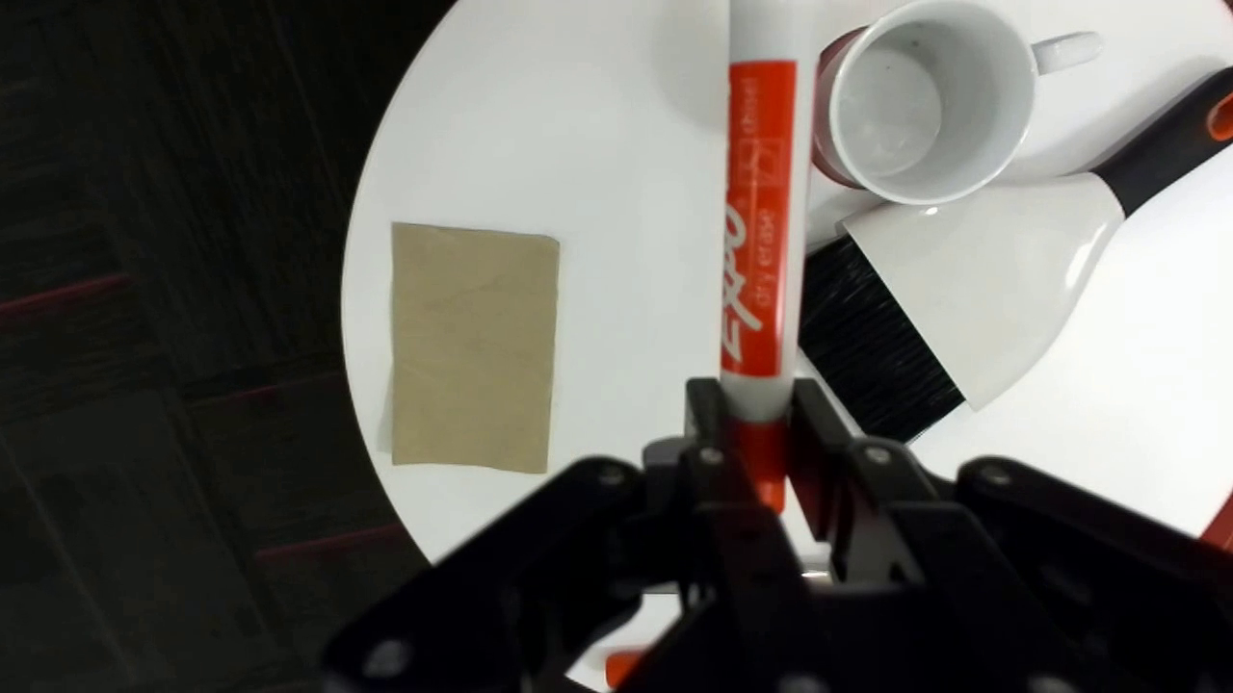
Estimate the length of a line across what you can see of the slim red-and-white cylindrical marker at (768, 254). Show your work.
Actual size ≈ 1.6 cm
Edge pixels: (724, 253), (803, 255)
Apparent size = sqrt((803 - 724)^2 + (255 - 253)^2) = 79 px
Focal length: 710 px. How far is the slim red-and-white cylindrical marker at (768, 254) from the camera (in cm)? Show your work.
Depth = focal length * actual size / apparent size = 710 * 1.6 / 79 = 14.4 cm
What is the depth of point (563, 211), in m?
0.438
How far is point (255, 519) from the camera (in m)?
1.347
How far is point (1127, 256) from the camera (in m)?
0.446
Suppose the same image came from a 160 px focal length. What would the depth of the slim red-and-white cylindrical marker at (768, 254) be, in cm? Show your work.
Depth = focal length * actual size / apparent size = 160 * 1.6 / 79 = 3.2 cm
